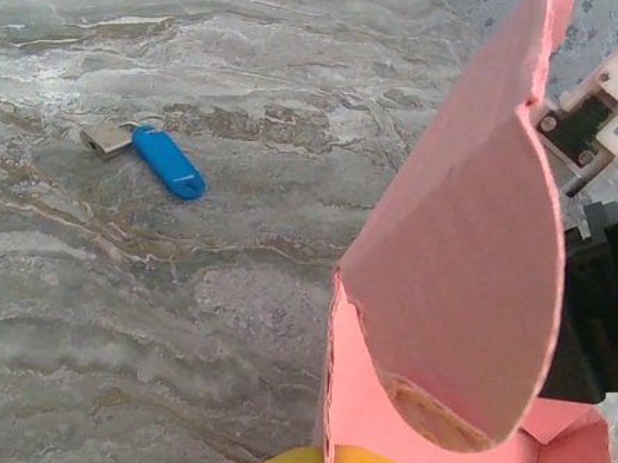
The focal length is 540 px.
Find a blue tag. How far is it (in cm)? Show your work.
Position in the image: (152, 144)
Edge pixels: (139, 127), (198, 198)
Size in pixels = sqrt((198 - 139)^2 + (198 - 127)^2) = 92 px
Physical size: about 4.9 cm
Depth = focal length * physical size / size in pixels = 540 * 4.9 / 92 = 28.8 cm
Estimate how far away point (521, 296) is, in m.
0.06
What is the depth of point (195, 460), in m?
0.20
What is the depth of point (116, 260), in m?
0.24
